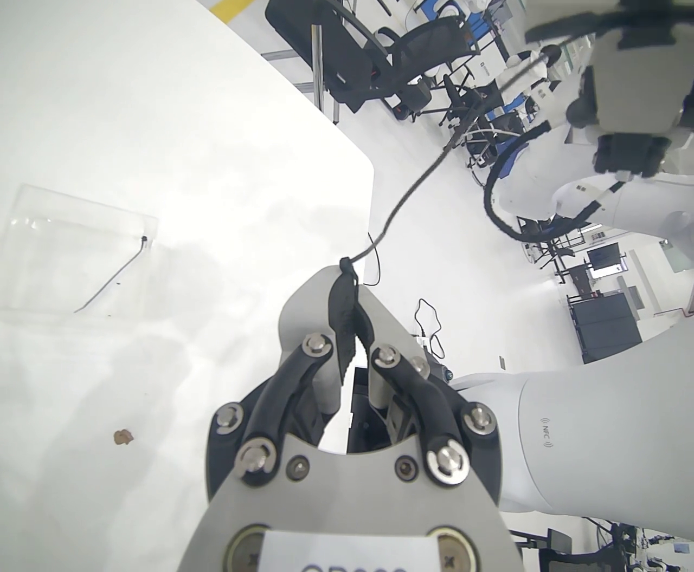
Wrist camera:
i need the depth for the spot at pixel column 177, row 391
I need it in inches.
8.9
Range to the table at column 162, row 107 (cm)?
28.6
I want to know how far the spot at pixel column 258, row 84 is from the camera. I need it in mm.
405
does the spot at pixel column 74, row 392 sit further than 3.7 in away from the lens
yes
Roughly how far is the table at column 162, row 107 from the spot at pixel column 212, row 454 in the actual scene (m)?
0.384
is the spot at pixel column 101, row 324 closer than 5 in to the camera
no
